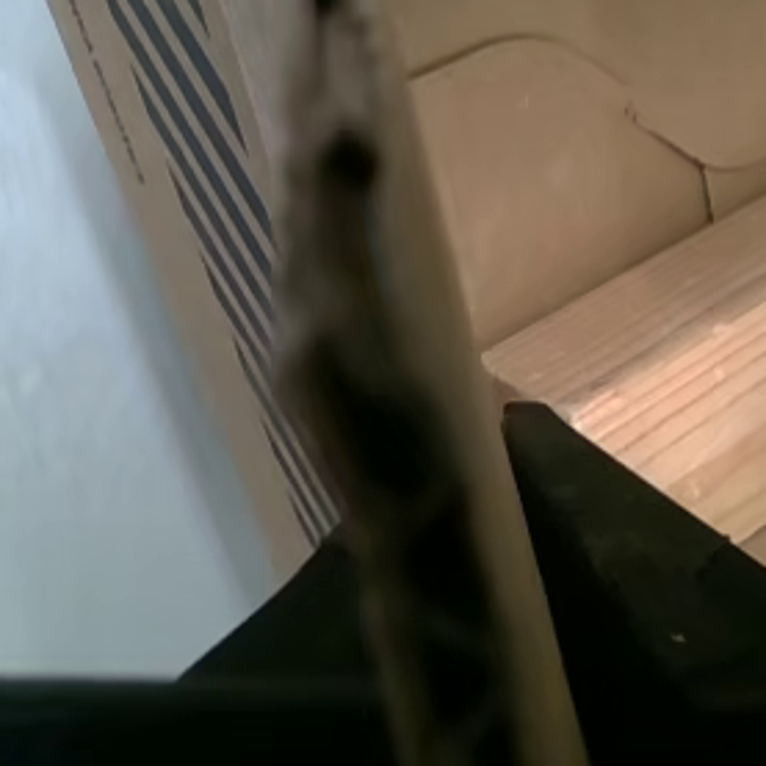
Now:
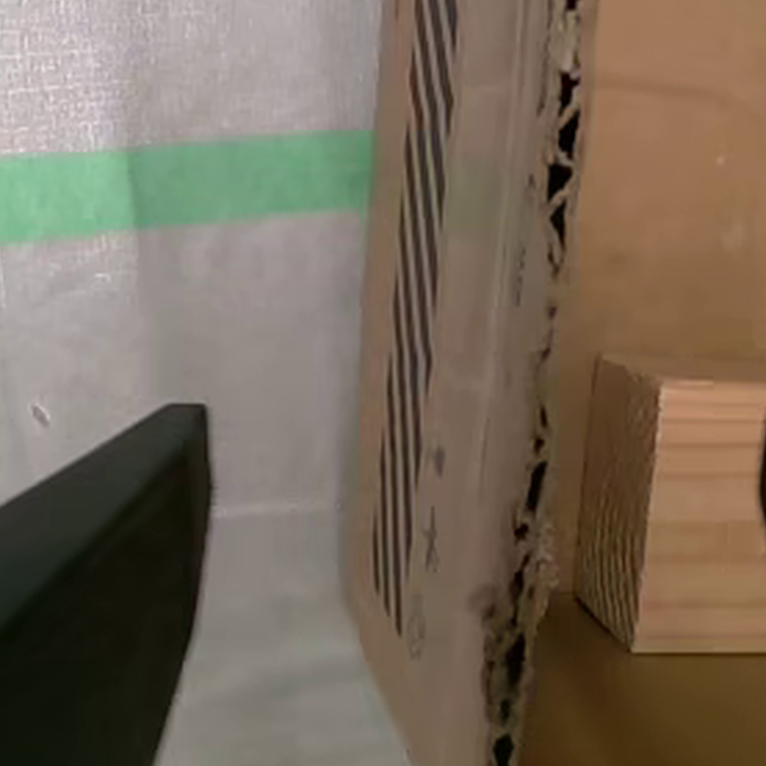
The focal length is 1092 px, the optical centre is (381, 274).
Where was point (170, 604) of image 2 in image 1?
on the gripper
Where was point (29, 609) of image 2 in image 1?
on the gripper
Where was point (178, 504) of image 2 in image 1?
on the gripper
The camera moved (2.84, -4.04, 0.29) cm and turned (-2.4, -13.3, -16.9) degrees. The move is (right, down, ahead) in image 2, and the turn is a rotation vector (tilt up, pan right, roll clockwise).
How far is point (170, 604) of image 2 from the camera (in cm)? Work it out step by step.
Match in image 1: it moves with the camera, so can't triangulate
Depth ≈ 8.8 cm
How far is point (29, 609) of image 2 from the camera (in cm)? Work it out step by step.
Match in image 1: it moves with the camera, so can't triangulate
Depth ≈ 6.4 cm
